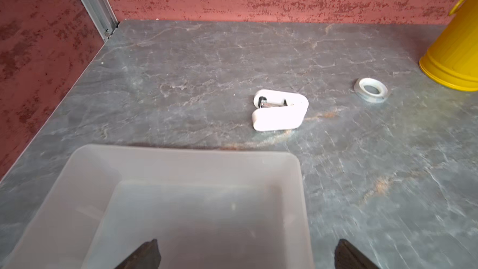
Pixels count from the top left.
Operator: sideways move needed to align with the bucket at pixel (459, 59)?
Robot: 311 mm to the right
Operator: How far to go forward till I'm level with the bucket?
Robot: 223 mm
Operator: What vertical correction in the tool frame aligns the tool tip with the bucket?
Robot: 75 mm up
